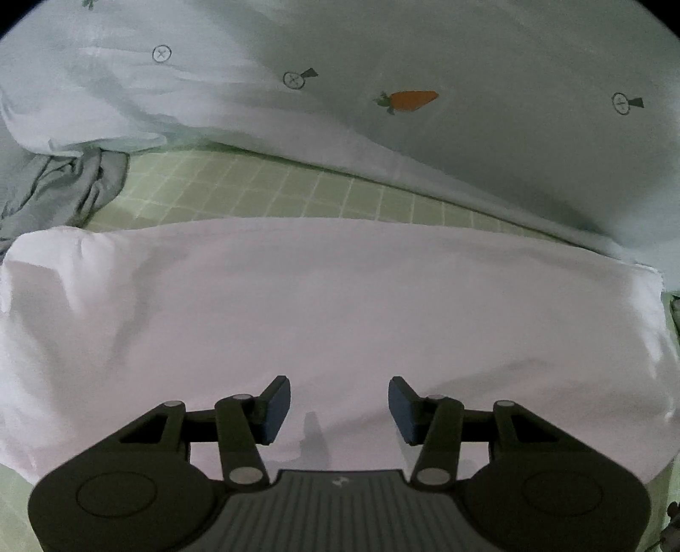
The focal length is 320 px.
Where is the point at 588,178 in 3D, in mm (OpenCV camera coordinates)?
(300, -142, 271)

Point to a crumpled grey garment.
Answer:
(72,187)

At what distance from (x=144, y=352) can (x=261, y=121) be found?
11.01 inches

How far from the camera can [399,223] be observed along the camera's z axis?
12.21 inches

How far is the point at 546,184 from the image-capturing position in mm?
301

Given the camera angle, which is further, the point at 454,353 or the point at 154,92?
the point at 154,92

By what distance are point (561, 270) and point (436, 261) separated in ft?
0.59

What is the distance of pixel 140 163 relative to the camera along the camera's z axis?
1.076 feet

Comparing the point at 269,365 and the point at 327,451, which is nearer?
the point at 327,451

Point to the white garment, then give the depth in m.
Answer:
[332,306], 0.248 m

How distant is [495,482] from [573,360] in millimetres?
288

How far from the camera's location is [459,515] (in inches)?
1.72

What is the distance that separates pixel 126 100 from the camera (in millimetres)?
289

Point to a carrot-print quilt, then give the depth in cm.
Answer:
(425, 98), 27.0 cm

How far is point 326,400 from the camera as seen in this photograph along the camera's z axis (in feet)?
0.63

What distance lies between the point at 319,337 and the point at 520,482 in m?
0.19

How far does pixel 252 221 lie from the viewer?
0.944 feet

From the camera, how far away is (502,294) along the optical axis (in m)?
0.28

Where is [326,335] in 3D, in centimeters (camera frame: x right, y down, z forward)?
(-1.0, 2.8, 23.2)

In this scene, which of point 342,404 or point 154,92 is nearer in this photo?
point 342,404
